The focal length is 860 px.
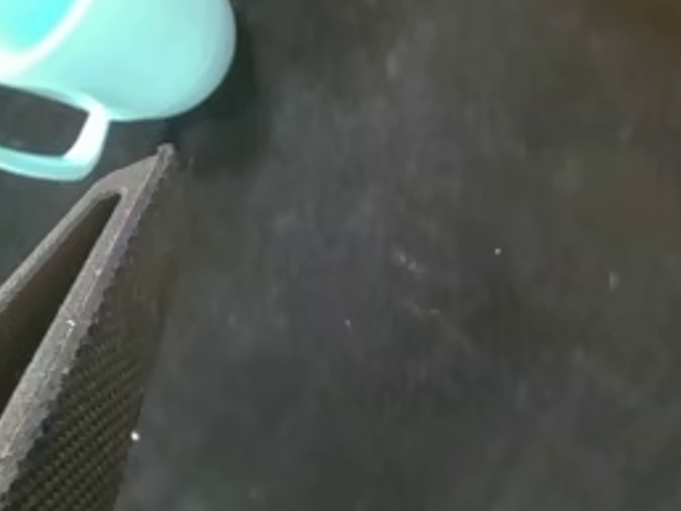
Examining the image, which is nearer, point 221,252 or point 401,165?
point 401,165

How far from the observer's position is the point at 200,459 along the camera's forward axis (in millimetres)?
342

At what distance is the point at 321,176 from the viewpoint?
0.333m

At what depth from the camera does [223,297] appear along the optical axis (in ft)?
1.126

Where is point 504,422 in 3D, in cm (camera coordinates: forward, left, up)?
(30.0, -5.8, -5.9)

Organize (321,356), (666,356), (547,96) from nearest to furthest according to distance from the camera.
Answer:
1. (666,356)
2. (547,96)
3. (321,356)

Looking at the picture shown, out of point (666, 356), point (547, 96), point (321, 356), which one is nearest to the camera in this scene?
point (666, 356)

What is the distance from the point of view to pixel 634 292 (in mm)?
286

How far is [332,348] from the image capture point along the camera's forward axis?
326 mm

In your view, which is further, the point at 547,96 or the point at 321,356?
the point at 321,356

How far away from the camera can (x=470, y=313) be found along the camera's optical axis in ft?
1.008

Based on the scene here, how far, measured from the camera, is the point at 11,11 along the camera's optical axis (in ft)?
1.034

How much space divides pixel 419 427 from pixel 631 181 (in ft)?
0.379

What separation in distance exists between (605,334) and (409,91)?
11.5cm

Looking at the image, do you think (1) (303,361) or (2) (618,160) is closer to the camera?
(2) (618,160)

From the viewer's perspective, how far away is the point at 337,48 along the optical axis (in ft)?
1.097

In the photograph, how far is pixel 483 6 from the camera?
1.031ft

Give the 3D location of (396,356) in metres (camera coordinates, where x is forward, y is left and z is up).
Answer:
(0.316, -0.021, -0.037)

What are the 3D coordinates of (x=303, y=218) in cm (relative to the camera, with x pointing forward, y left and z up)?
(33.4, 1.3, 1.4)

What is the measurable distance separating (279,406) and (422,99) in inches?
5.03

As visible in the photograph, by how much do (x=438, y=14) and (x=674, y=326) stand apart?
143mm

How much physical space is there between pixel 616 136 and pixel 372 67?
0.096 meters

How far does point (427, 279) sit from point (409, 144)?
51 millimetres
